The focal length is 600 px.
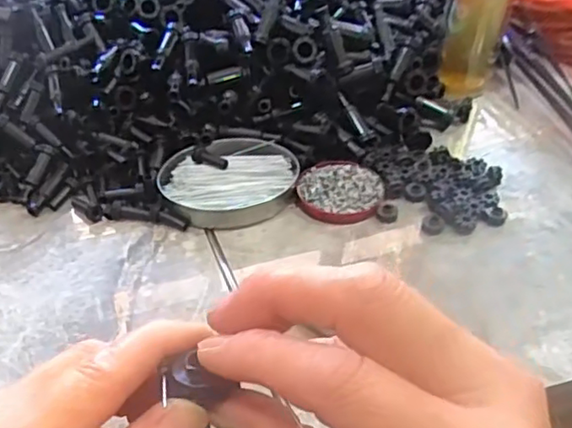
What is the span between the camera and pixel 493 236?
0.585m

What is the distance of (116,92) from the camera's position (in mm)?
632

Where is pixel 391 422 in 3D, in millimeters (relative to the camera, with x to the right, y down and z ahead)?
(26, 52, 150)

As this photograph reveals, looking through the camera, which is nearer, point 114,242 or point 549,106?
point 114,242

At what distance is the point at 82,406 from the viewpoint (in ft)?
0.522

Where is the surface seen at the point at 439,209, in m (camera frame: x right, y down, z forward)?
(0.134, 0.000, 0.593)

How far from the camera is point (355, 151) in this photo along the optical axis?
25.29 inches

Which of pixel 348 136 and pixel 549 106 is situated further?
pixel 549 106

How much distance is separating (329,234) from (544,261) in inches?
7.06

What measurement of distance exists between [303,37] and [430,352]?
0.529 m

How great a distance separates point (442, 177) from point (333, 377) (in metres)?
0.496

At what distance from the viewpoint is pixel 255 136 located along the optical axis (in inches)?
25.70

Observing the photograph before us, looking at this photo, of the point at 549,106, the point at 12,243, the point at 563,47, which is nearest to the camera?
the point at 12,243

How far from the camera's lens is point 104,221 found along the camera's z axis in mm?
582

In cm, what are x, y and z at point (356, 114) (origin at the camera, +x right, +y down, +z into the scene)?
(6.6, -9.7, 66.9)

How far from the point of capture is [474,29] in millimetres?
716

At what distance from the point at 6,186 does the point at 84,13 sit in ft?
0.673

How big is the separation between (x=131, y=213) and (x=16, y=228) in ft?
0.381

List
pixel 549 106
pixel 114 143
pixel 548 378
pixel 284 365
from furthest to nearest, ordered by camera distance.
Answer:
pixel 549 106 > pixel 114 143 > pixel 548 378 > pixel 284 365

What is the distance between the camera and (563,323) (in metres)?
0.513

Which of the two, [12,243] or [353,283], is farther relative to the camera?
[12,243]

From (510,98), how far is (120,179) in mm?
440

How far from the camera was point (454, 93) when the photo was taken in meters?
0.756
